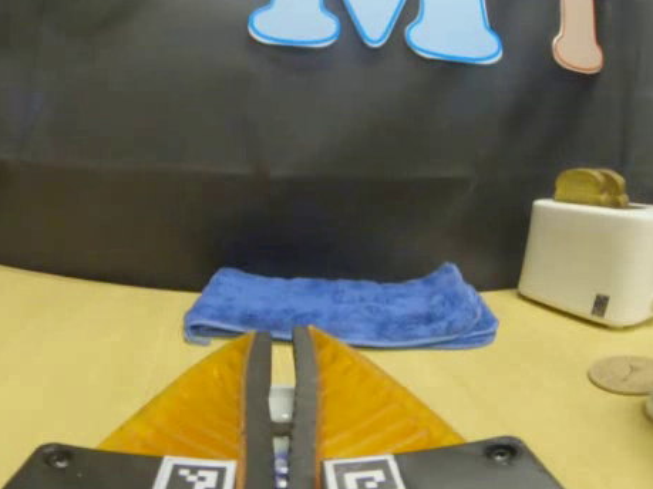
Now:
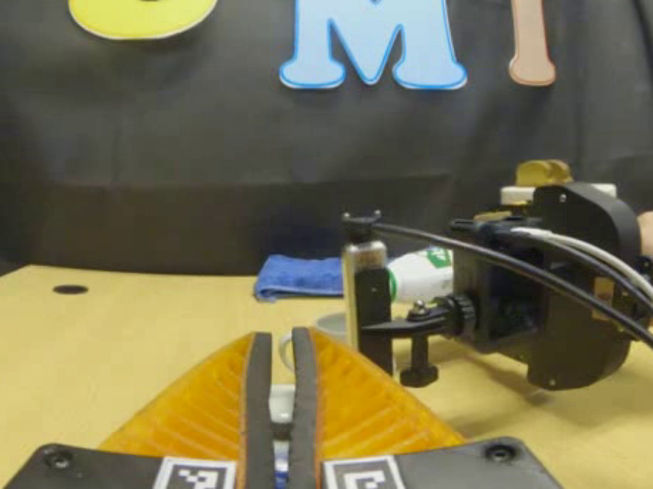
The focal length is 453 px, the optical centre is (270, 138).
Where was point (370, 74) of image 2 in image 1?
[374, 34]
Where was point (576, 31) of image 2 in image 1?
[627, 15]
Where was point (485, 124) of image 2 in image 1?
[519, 115]
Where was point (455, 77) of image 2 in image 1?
[487, 48]
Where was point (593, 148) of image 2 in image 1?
[638, 157]
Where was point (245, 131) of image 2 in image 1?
[194, 100]
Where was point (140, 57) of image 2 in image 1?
out of view
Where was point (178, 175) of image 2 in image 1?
[100, 155]
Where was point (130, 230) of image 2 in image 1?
[39, 223]
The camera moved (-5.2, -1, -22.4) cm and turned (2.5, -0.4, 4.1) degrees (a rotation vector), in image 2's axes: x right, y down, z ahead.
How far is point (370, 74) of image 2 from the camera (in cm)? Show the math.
Same point in image 1: (374, 34)
Lens distortion: too large to triangulate
Estimated depth: about 81.7 cm
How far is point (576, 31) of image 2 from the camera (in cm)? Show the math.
Same point in image 1: (627, 15)
Lens distortion: too large to triangulate
Estimated depth: about 89.2 cm
